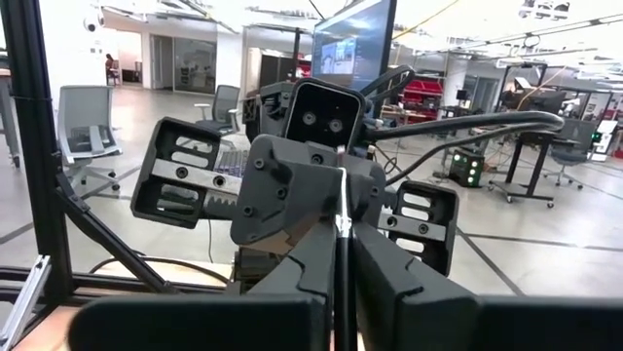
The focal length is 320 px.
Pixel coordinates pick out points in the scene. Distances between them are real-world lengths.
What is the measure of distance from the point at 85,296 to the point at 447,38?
5963mm

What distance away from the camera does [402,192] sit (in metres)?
0.204

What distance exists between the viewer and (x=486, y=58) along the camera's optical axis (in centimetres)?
532.1

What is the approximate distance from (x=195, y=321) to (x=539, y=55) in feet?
21.101

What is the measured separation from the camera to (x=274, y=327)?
0.115ft

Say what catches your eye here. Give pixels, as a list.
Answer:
- thin dark paintbrush [340,262]

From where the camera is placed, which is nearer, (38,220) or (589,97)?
(38,220)

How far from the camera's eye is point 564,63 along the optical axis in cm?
495.5

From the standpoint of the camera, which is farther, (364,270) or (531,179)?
(531,179)

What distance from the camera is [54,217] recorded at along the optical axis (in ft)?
1.757

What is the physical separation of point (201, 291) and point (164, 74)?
5789mm

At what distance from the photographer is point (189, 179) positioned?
0.174 m

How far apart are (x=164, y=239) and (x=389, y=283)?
2599mm

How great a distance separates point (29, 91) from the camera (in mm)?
475

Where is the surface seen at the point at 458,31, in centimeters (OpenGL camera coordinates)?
(236.9, 234.2, -508.2)

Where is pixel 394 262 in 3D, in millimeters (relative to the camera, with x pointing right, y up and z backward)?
(19, -19, -72)

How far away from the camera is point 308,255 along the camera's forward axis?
7.6 centimetres

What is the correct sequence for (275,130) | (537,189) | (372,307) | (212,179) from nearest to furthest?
(372,307), (212,179), (275,130), (537,189)
